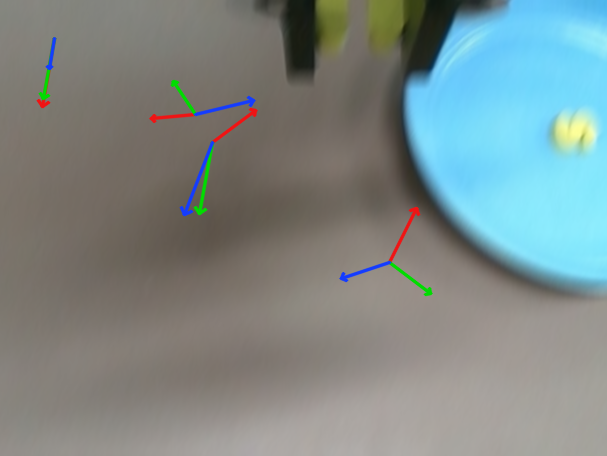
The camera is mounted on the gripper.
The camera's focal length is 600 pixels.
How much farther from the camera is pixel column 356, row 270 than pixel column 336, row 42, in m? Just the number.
0.160
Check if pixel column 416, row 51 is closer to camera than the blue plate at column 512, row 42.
yes
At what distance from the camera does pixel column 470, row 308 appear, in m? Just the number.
0.313
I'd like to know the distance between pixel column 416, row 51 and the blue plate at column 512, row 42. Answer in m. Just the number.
0.253
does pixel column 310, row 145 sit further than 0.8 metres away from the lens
no
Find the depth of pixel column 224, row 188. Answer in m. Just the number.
0.329
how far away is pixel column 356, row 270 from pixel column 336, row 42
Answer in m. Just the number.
0.176
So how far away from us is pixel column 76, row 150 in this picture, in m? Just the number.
0.332
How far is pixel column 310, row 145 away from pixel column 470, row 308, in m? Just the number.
0.127
